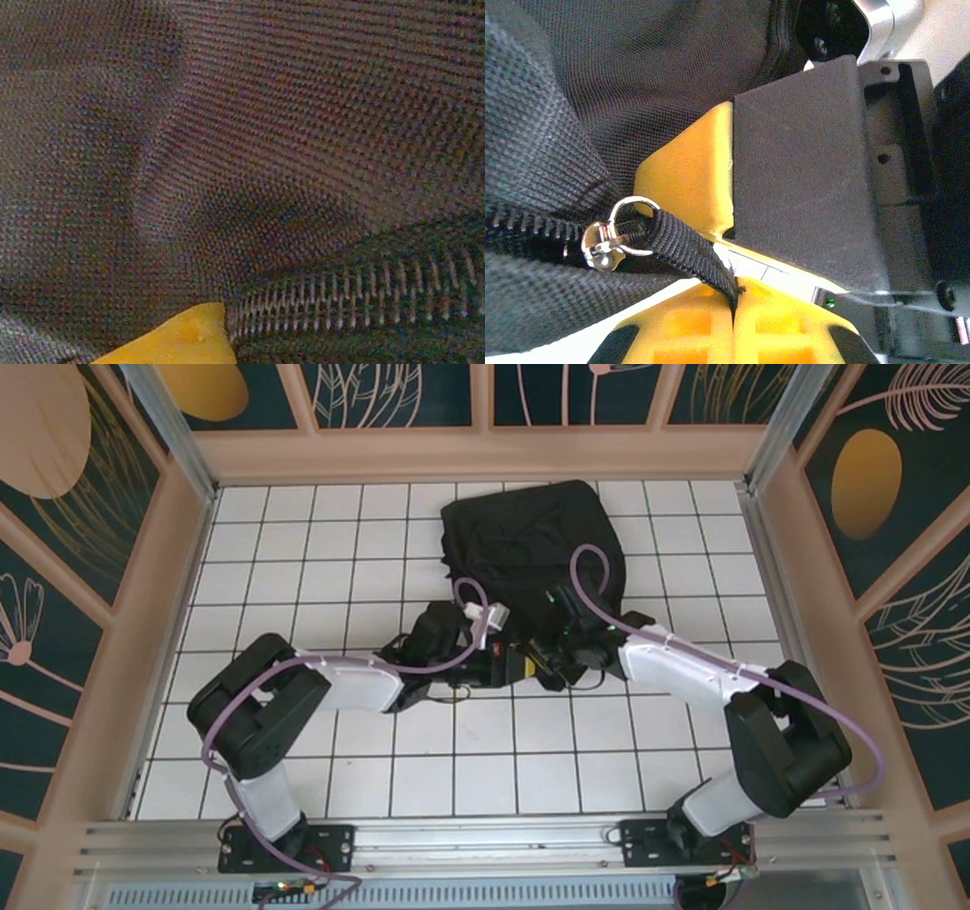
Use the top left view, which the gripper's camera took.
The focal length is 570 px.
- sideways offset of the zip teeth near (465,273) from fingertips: right by 0.9 in
